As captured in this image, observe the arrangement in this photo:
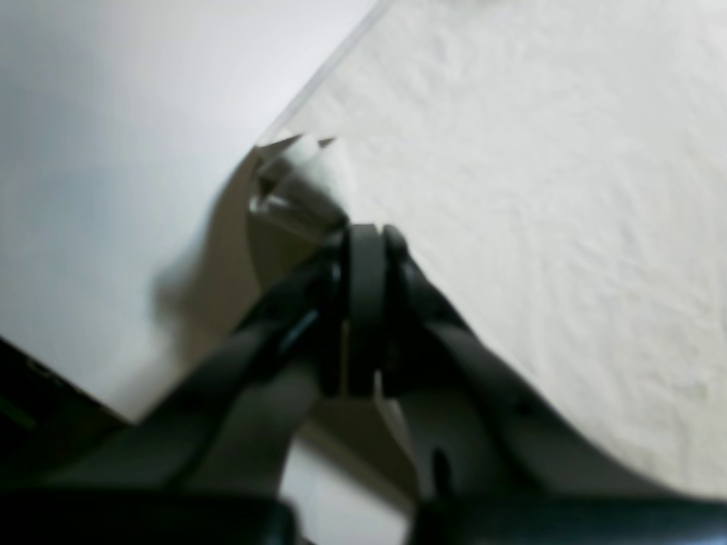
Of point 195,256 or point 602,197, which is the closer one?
point 195,256

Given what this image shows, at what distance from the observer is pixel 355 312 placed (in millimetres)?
97

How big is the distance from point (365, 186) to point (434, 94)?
6.2 cm

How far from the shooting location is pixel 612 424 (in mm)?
239

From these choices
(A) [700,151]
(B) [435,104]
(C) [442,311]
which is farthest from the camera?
(A) [700,151]

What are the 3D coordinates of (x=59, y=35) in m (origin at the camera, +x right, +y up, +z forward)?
(-0.109, 0.085, 0.145)

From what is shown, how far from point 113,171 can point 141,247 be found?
29 millimetres

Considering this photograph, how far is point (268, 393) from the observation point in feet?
0.24

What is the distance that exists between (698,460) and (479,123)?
260 mm

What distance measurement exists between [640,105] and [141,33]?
11.20 inches

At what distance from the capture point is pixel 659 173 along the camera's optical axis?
26.9 centimetres

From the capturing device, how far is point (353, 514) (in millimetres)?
178

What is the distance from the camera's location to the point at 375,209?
0.19m

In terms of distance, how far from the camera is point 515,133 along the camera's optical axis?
22.3cm

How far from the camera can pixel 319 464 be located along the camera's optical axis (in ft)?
0.57

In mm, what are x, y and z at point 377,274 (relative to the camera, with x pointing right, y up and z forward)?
(3, 0, 101)

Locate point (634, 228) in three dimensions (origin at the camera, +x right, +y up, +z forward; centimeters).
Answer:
(16.7, 2.7, 25.6)

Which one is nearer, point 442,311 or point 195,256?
point 442,311

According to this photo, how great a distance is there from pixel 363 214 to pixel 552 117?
0.437 feet

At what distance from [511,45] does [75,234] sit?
0.749 ft

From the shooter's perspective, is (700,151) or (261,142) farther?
(700,151)

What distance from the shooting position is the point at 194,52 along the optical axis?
0.537 ft

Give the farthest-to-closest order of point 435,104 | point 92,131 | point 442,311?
1. point 435,104
2. point 92,131
3. point 442,311
